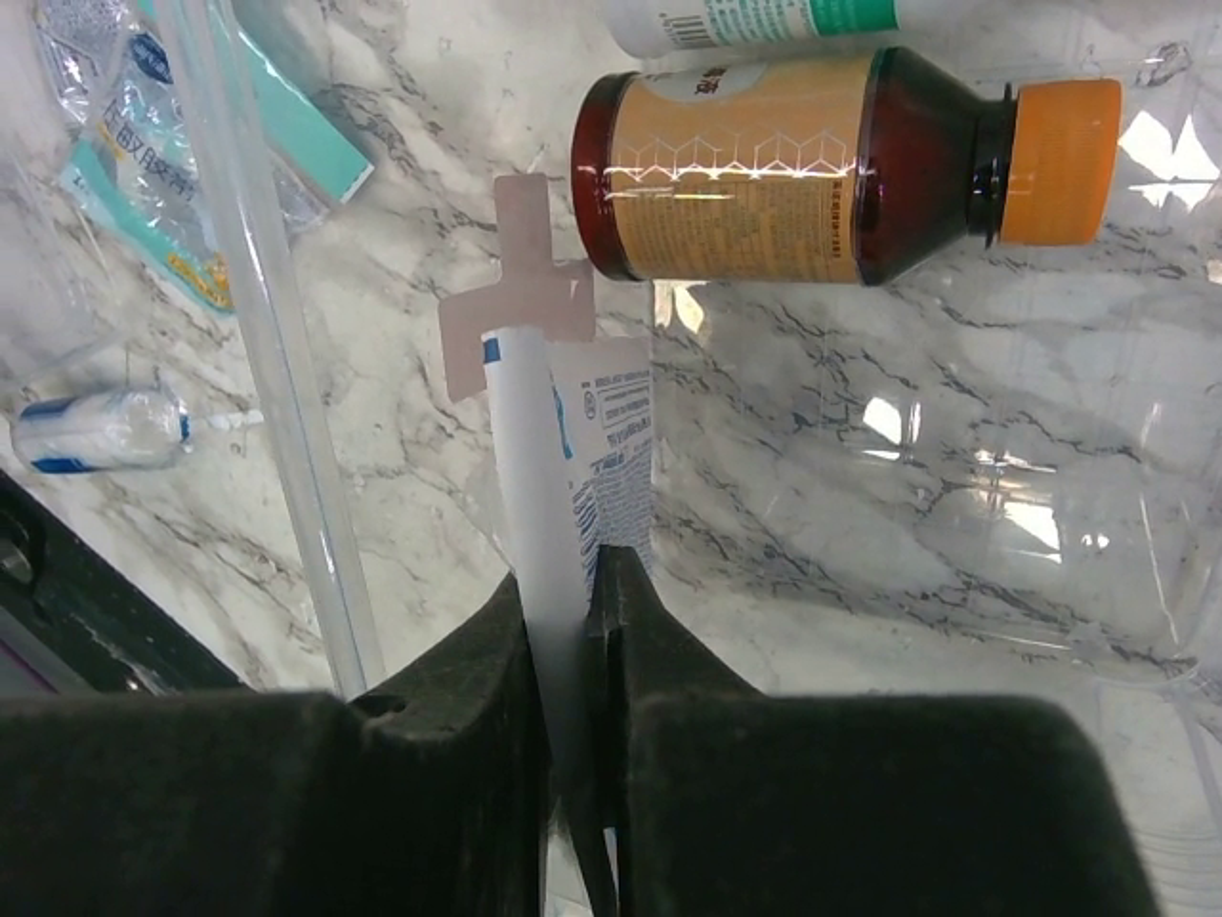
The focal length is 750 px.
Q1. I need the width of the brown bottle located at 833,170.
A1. Roughly 4.0 centimeters.

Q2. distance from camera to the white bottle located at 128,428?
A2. 30.0 centimeters or so.

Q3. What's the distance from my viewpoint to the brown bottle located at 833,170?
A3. Roughly 13.5 centimeters.

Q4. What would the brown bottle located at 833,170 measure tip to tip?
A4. That's around 9.8 centimeters.

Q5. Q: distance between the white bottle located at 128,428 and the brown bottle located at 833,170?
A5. Straight line: 29.1 centimeters.

